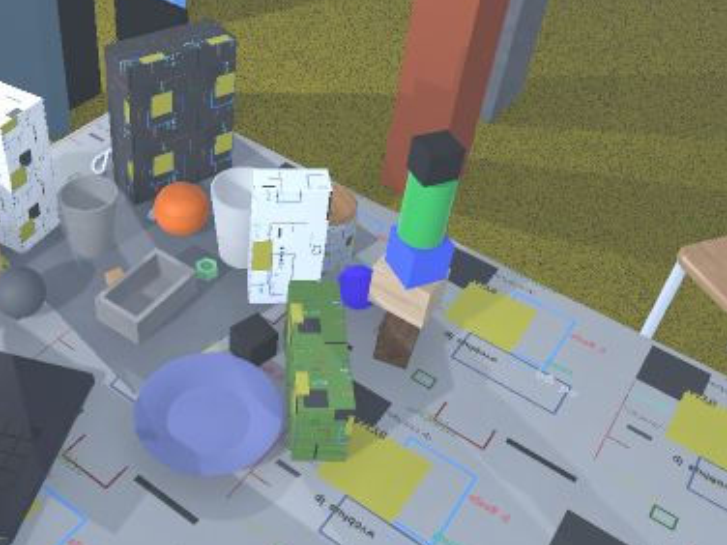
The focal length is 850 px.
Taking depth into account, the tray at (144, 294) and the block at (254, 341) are 174mm apart.
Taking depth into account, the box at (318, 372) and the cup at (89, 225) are 367mm apart.
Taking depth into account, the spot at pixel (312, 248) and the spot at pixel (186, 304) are 177mm apart.
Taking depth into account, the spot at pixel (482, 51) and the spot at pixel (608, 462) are 1699mm apart.
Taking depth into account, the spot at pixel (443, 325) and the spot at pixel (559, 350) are 144mm apart.
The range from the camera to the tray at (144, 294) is 1046mm.
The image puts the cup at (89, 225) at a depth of 1035mm.
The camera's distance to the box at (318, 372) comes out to 885mm.
